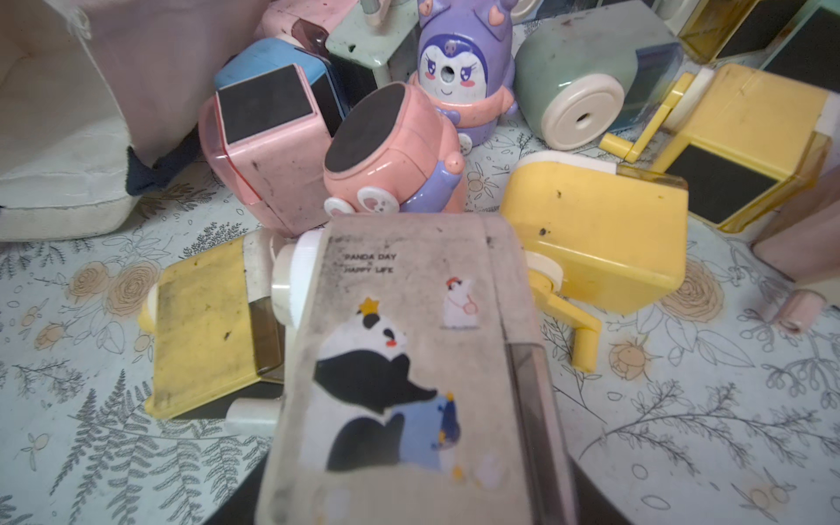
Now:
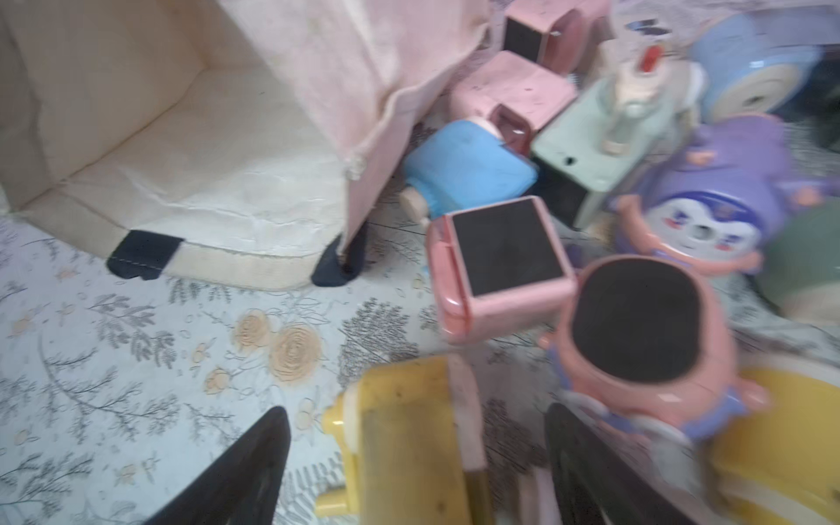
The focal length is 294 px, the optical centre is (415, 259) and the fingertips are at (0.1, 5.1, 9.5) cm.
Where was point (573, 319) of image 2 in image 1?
[327, 151]
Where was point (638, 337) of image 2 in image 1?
[362, 138]
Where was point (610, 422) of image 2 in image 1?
[352, 215]
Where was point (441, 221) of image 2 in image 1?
[212, 98]
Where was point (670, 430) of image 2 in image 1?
[376, 191]
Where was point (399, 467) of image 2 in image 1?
[190, 318]
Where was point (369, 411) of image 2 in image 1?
[166, 284]
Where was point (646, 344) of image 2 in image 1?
[366, 139]
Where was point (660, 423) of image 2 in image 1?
[368, 188]
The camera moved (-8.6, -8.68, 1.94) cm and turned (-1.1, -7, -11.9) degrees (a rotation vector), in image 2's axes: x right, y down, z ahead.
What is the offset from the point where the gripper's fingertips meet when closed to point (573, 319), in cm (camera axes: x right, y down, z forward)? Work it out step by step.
In image 1: (327, 151)
Lens distortion: small
With the camera's turn undone = (327, 151) rotated by (1.1, 7, 11.9) degrees = (388, 135)
Parallax in x = 388 - 573 = -185 px
Pixels from centre = 388 - 415 = -27 px
Depth = (focal length × move right - pixels from centre × move ahead) / parallax = (294 × (-8.6) - (-27) × 1.94) / (-185) = (-2528.4 - (-52.38)) / (-185) = -2476.02 / (-185) = 13.4 cm
Right of the camera = (x - centre x) × depth / focal length = (573 - 415) × 13.4 / 294 = 7.2 cm
Down from the camera = (y - centre y) × depth / focal length = (319 - 259) × 13.4 / 294 = 2.7 cm
Offset = (right, down, depth) - fingertips = (7.2, 2.7, 13.4) - (0.1, 5.1, 9.5) = (7.1, -2.4, 3.9) cm
Would the fingertips close on that exact spot? no
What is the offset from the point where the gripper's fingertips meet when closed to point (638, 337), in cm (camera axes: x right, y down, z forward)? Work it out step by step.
In image 1: (362, 138)
Lens distortion: small
With the camera's turn undone = (362, 138) rotated by (1.1, 7, 11.9) degrees = (424, 128)
Parallax in x = 424 - 638 = -214 px
Pixels from centre = 424 - 415 = 9 px
Depth = (focal length × move right - pixels from centre × move ahead) / parallax = (294 × (-8.6) - 9 × 1.94) / (-214) = (-2528.4 - 17.46) / (-214) = -2545.86 / (-214) = 11.9 cm
Right of the camera ≈ 9.0 cm
Down from the camera ≈ 3.0 cm
Offset = (right, down, depth) - fingertips = (9.0, 3.0, 11.9) - (0.1, 5.1, 9.5) = (8.9, -2.1, 2.4) cm
Would the fingertips close on that exact spot? no
